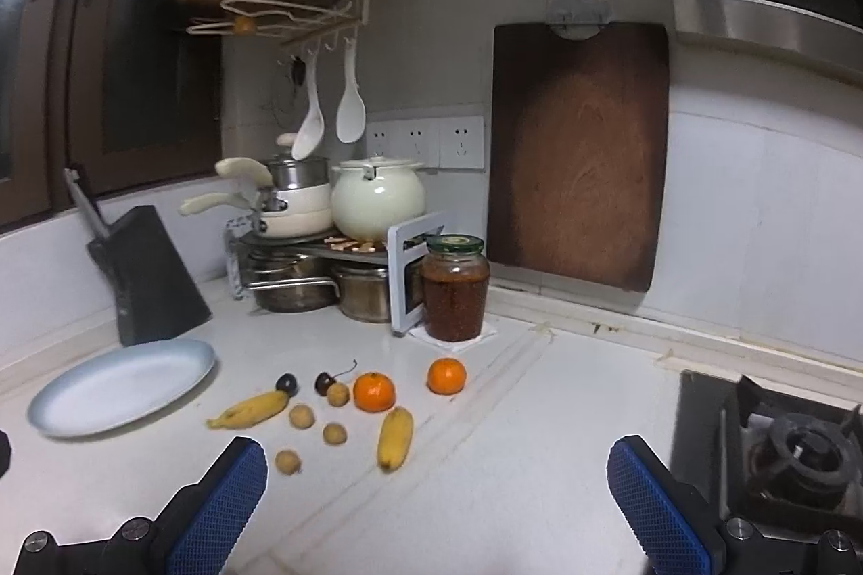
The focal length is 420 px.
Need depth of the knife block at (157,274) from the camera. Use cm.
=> ~57.8 cm
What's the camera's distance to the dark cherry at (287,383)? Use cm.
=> ~47.9 cm
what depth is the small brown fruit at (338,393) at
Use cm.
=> ~46.6 cm
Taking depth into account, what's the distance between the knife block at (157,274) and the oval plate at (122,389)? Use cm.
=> ~20.8 cm
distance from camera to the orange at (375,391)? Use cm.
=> ~45.2 cm
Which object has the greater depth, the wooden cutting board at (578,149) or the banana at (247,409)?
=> the wooden cutting board
